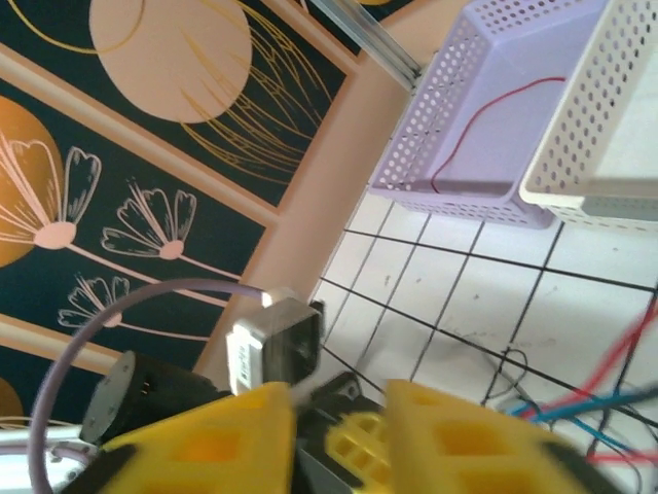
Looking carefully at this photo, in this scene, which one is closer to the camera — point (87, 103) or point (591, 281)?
point (591, 281)

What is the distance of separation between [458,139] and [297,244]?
359 millimetres

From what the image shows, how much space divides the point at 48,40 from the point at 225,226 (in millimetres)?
376

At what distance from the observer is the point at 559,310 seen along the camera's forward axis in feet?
1.252

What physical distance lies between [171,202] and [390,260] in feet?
1.257

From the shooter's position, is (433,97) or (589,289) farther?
(433,97)

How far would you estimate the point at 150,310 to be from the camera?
0.698m

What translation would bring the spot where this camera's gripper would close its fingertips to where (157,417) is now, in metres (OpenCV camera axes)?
(-0.106, 0.066, 0.152)

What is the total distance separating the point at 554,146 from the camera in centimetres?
38.4

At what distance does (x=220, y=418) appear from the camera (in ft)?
0.236

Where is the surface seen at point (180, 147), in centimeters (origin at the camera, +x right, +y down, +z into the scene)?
(-25.3, -17.6, 68.9)

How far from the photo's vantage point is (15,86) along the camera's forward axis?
0.575 m

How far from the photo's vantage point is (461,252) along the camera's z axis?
20.17 inches

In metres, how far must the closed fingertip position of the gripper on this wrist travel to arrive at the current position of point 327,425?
0.132

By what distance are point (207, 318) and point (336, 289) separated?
0.249m

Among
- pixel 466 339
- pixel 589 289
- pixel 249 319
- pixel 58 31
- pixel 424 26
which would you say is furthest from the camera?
pixel 424 26

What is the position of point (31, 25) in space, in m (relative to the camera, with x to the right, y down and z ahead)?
(-0.424, -0.322, 0.575)

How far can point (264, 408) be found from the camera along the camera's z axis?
0.076 m

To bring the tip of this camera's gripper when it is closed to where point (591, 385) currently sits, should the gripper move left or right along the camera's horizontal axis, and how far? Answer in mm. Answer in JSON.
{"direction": "right", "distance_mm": 216}

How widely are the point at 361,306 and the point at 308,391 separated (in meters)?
0.387

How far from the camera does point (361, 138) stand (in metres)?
0.848

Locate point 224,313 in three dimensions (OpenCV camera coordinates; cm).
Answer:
(-19.3, 11.5, 75.3)

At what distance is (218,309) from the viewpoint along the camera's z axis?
0.753 m

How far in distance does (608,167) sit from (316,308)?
0.361 m

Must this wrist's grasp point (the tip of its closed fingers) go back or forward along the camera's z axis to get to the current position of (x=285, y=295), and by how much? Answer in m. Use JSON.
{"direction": "forward", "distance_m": 0.136}

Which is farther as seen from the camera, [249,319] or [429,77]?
[429,77]

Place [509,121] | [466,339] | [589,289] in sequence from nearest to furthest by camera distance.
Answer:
[589,289] < [466,339] < [509,121]
